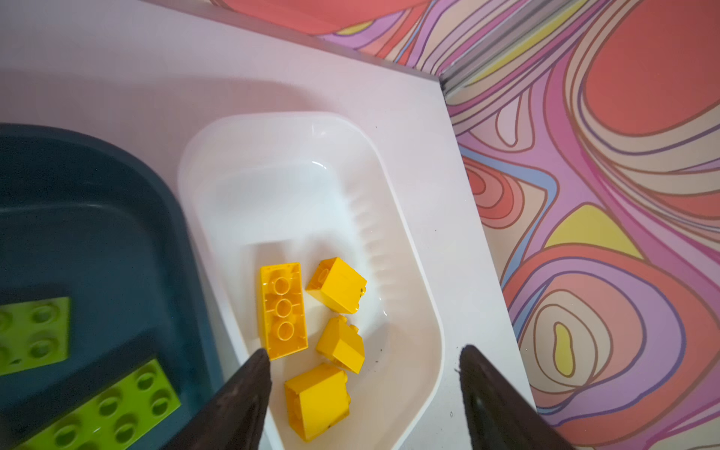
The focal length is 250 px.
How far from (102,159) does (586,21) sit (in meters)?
0.572

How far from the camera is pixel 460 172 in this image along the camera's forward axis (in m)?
0.451

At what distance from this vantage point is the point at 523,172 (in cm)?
45.7

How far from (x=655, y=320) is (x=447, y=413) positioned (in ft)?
1.066

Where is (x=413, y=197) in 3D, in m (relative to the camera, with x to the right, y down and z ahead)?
(0.073, -0.032, 0.360)

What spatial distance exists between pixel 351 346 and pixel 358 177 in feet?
0.489

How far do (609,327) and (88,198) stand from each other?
63.2cm

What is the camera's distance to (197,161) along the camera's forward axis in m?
0.149

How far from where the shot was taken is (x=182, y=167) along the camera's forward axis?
0.459 ft

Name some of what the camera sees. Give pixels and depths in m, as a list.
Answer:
- white tub (292, 194): 0.244 m

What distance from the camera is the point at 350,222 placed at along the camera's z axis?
0.913 feet

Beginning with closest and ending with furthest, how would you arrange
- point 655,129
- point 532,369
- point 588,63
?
point 655,129, point 588,63, point 532,369

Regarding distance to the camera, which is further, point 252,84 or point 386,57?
point 386,57

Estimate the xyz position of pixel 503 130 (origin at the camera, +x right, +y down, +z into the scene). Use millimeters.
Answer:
(265, -159, 473)

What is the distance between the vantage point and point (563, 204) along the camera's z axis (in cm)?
41.7

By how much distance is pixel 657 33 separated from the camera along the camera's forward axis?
0.318 meters

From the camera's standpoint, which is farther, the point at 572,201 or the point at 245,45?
the point at 572,201

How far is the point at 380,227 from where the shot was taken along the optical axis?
258mm
